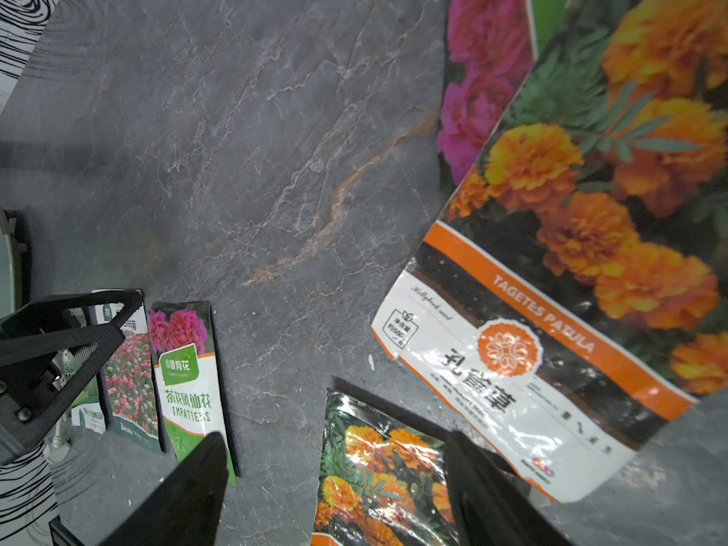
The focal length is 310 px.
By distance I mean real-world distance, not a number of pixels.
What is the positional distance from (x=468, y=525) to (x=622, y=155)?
4.74 inches

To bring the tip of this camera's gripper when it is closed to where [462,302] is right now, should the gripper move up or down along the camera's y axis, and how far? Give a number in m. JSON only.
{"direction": "up", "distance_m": 0.038}

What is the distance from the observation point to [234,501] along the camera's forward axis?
0.263 metres

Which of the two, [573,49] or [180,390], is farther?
[180,390]

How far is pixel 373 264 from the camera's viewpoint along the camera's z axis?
6.76 inches

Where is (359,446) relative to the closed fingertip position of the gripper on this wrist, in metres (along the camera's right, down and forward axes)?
(0.005, 0.047, 0.091)

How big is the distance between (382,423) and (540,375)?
86 mm

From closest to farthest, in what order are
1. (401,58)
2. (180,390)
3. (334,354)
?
(401,58)
(334,354)
(180,390)

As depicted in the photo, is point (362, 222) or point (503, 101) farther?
point (362, 222)

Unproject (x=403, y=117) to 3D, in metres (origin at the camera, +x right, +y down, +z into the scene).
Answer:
(0.019, -0.072, 0.154)

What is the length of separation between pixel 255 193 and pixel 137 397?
28.7cm

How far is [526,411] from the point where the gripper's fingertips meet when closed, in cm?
9.1

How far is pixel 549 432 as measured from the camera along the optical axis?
0.137m

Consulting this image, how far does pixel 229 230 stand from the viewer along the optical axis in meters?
0.223

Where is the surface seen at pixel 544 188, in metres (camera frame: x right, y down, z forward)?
(0.069, -0.031, 0.125)

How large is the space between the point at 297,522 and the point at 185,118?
1.002 ft

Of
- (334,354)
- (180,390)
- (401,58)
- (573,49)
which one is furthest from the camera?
(180,390)

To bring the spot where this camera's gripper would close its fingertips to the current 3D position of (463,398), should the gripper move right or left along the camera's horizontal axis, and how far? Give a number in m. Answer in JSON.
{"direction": "right", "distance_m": 0.055}

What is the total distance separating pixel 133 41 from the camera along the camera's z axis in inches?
9.89

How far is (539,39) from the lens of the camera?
0.406ft

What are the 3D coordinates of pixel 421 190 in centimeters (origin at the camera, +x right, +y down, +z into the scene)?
(2.7, -3.8, 15.5)

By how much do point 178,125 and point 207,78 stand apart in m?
0.048

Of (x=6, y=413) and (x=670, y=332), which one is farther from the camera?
(x=6, y=413)

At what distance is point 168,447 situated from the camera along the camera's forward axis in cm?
30.9

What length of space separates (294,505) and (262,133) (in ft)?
0.827

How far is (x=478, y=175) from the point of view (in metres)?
0.134

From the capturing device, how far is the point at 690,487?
125 mm
